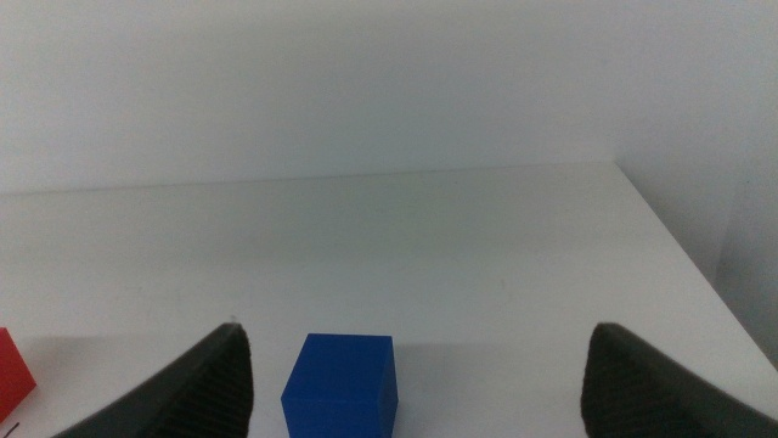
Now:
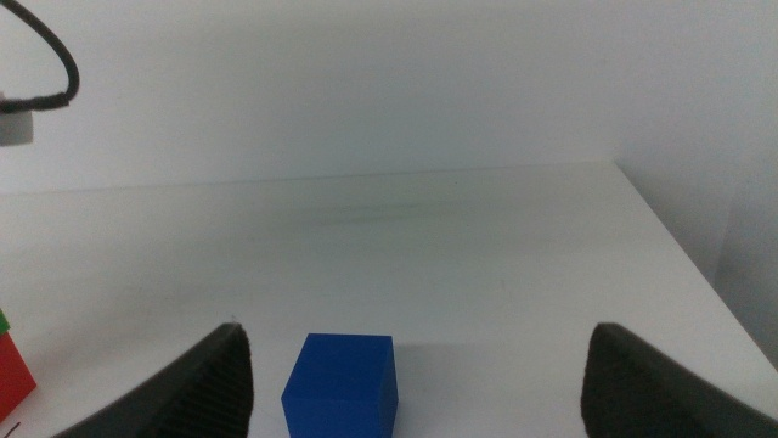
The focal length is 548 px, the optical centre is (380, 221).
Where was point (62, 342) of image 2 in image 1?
[61, 342]
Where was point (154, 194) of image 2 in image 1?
[154, 193]
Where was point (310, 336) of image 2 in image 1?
[310, 336]
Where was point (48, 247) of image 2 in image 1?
[46, 247]
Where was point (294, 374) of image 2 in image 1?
[294, 374]
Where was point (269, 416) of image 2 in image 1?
[268, 417]
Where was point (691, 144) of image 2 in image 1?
[690, 143]
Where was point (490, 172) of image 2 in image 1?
[490, 171]
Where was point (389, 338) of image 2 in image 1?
[389, 339]
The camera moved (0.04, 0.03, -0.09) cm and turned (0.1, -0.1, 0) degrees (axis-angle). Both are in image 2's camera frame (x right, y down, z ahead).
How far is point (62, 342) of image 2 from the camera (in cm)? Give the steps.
Match in image 1: (61, 342)
Lens distortion: small
Corrected for the turn = (61, 342) rotated by (-0.1, 0.1, 0) degrees = (62, 343)
Shift in y = 343 - 342 = 1 px, too small to triangulate
Depth ~ 41.1 cm
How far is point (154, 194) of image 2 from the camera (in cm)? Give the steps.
Match in image 1: (154, 193)
Lens distortion: small
Corrected for the turn = (154, 193) rotated by (-0.1, 0.1, 0) degrees = (155, 194)
Shift in x = 155 - 154 = 1 px, too small to triangulate
Depth ~ 64.0 cm
